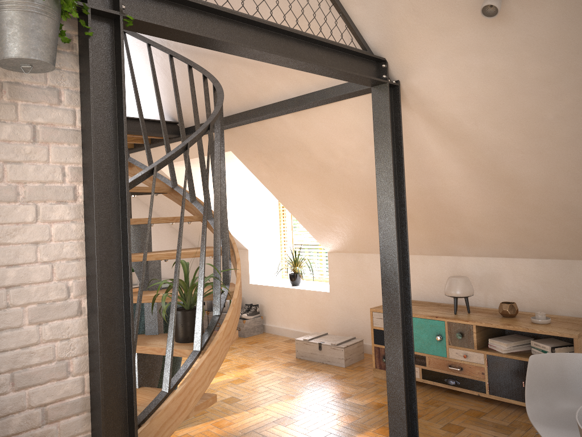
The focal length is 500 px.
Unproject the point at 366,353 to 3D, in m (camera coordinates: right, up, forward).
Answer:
(0.82, -1.69, 5.46)

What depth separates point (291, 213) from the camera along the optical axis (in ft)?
17.9

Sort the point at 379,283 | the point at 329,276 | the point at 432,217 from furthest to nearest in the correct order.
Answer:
the point at 329,276, the point at 379,283, the point at 432,217

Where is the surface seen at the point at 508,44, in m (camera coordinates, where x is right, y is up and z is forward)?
(1.18, 0.83, 2.74)

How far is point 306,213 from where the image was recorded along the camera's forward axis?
5323mm

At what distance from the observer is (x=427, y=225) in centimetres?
451

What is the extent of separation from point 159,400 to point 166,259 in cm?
112

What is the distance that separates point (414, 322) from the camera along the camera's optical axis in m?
4.36

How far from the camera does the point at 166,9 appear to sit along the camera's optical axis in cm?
216

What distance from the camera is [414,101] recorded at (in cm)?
338

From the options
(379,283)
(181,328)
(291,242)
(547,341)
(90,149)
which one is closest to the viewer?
(90,149)

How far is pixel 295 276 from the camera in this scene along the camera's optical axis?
6.43 meters

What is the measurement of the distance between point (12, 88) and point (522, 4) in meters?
2.35

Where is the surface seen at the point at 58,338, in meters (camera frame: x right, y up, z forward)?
(-0.84, -0.51, 1.82)

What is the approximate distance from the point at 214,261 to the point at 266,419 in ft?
5.61

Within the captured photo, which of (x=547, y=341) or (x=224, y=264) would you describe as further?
(x=547, y=341)

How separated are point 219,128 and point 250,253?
4166 millimetres

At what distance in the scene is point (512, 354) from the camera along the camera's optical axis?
380 centimetres

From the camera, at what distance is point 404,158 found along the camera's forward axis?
3894 mm

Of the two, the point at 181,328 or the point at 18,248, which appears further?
the point at 181,328

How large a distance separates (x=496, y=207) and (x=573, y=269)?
2.69 feet

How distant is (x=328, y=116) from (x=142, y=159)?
2.98 m

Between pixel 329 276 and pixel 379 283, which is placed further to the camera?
pixel 329 276
